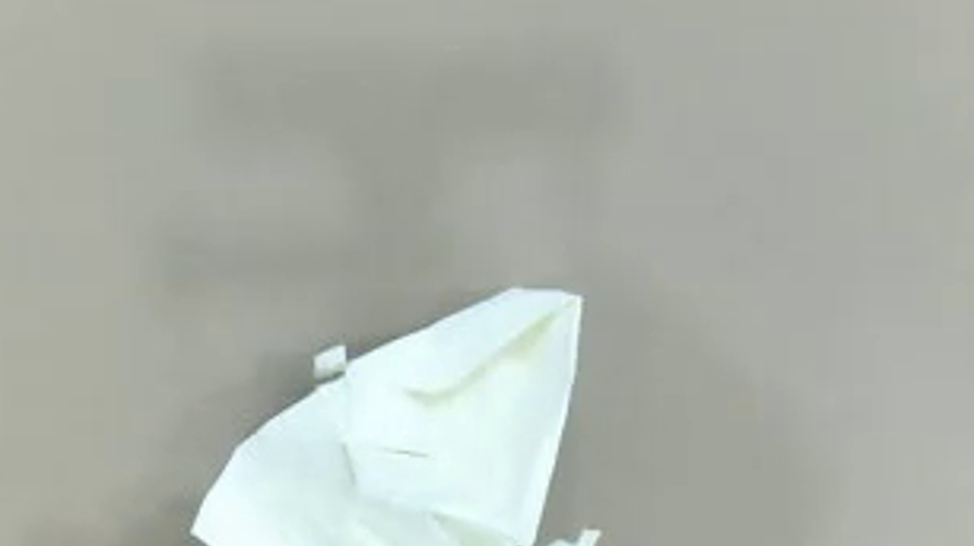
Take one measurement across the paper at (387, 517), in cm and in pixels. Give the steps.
True size ≈ 6.5 cm
Endpoints: (194, 533), (539, 505)
Size in pixels = √((539 - 194)² + (533 - 505)²) = 346 px
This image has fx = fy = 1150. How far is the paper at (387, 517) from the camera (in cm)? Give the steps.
Distance = focal length · true size / size in pixels = 1150 · 6.5 / 346 = 21.6 cm
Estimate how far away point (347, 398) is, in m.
0.21
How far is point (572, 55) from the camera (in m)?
0.22
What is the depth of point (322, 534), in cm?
21.4
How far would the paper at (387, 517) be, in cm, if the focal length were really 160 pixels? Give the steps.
Distance = focal length · true size / size in pixels = 160 · 6.5 / 346 = 3.0 cm
